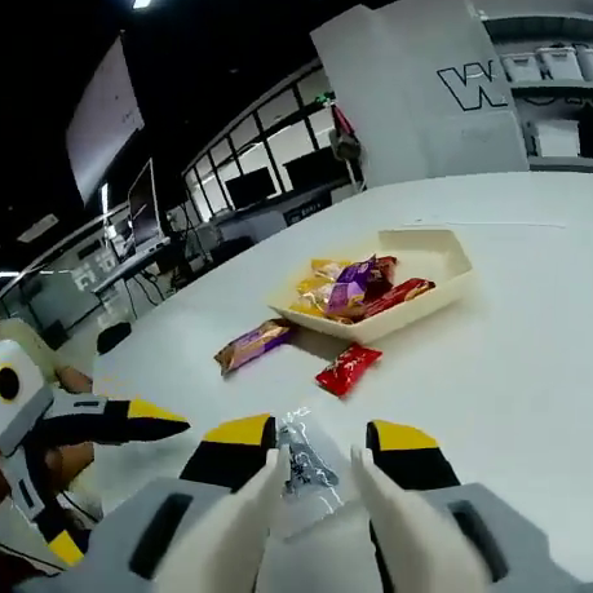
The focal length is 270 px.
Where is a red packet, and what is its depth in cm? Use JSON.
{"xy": [348, 367], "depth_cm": 18.6}
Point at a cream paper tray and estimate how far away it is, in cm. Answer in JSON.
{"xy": [432, 253], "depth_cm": 31.1}
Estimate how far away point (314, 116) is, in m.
3.215
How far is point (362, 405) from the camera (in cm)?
16.5
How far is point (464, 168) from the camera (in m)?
0.924
